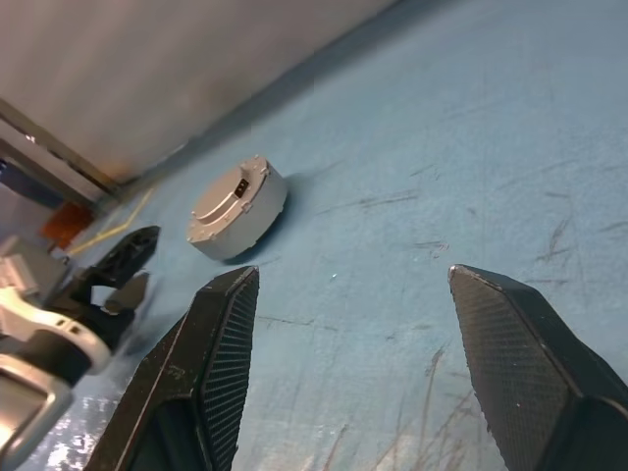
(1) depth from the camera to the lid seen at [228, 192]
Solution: around 30.4 centimetres
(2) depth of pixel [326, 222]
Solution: around 27.2 centimetres
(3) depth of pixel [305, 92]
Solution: around 46.7 centimetres
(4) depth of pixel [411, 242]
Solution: around 21.0 centimetres
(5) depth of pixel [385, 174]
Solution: around 26.3 centimetres
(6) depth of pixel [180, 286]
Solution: around 36.8 centimetres
